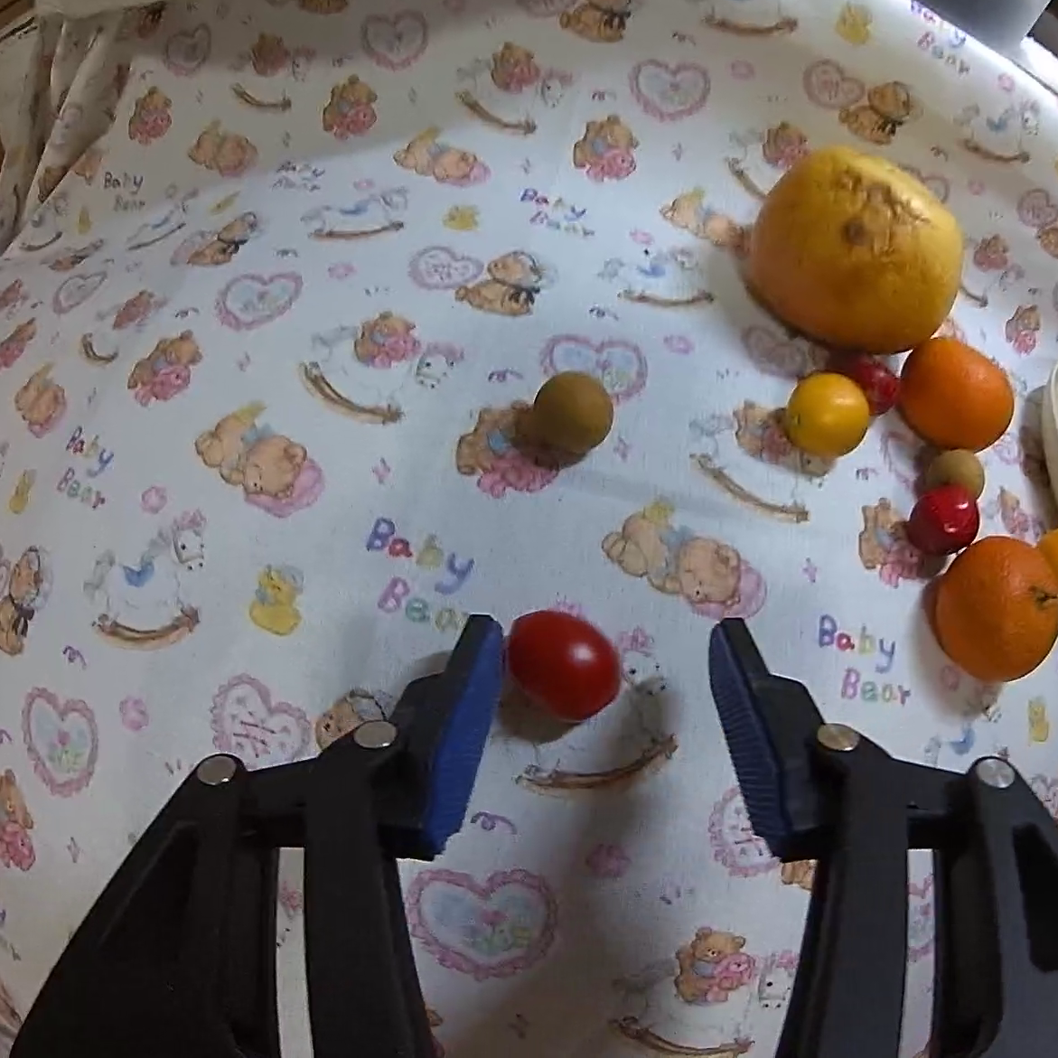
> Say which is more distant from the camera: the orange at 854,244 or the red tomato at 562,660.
The orange.
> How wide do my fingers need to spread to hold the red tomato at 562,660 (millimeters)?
28mm.
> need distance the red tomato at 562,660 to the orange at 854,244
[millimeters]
158mm.
